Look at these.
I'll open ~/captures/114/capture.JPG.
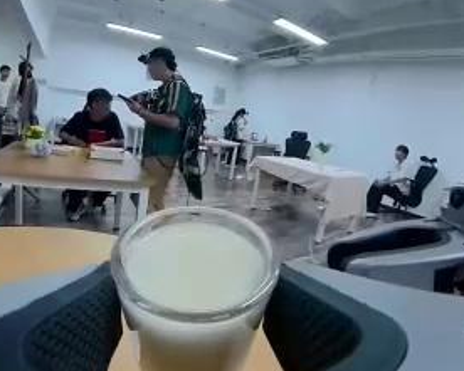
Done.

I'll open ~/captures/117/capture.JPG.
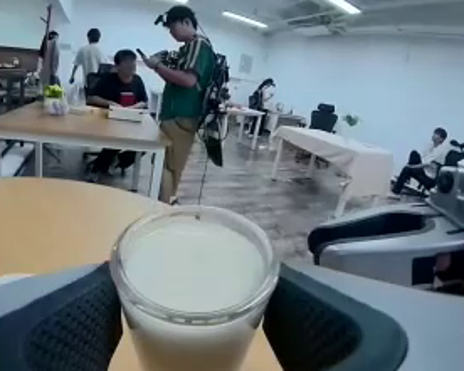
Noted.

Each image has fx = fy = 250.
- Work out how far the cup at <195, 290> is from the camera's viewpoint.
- Approximately 8 centimeters
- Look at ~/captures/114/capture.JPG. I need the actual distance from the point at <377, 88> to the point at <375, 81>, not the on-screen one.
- Approximately 15 centimeters
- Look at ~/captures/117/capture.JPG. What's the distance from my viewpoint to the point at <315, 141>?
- Approximately 288 centimeters
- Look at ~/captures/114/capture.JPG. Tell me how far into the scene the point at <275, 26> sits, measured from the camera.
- Approximately 485 centimeters
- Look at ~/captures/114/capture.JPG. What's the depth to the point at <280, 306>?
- Approximately 9 centimeters
